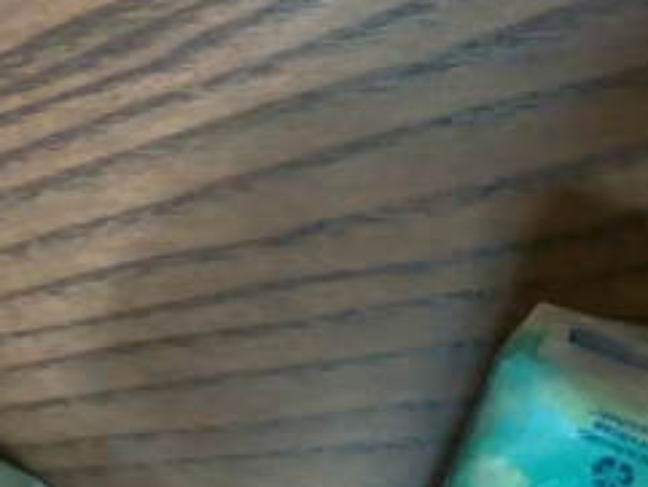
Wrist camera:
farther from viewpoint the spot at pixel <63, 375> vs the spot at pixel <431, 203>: The spot at pixel <63, 375>.
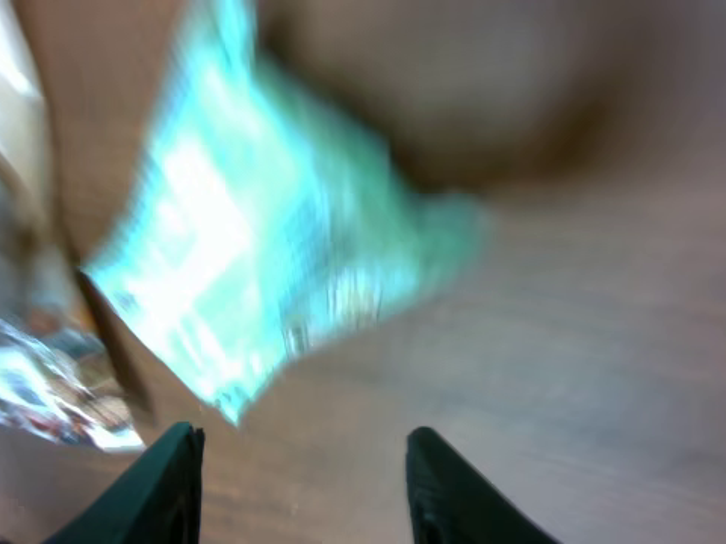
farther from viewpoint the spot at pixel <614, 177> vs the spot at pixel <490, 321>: The spot at pixel <490, 321>.
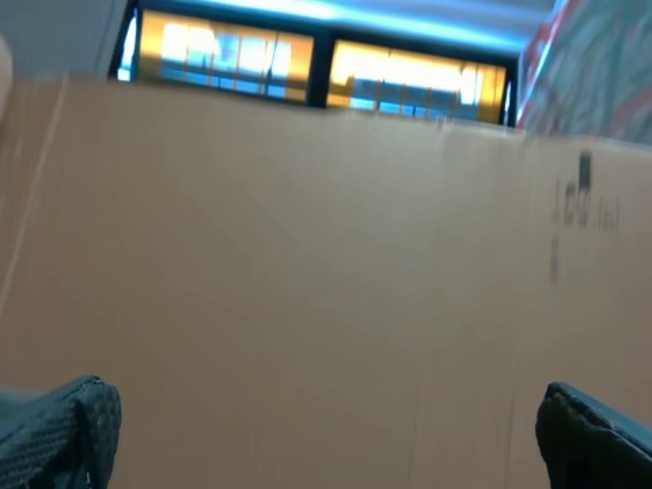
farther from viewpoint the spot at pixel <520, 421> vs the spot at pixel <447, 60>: The spot at pixel <447, 60>.
